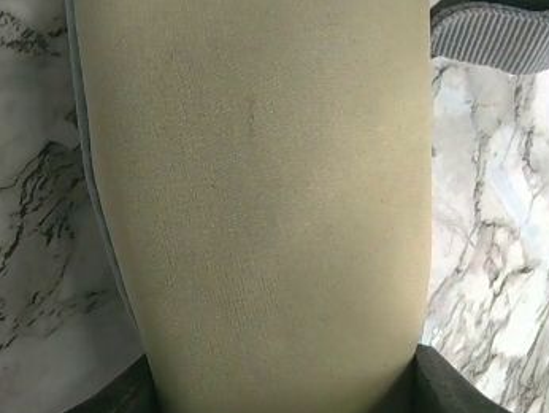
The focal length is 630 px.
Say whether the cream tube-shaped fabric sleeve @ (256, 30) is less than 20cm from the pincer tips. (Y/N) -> Y
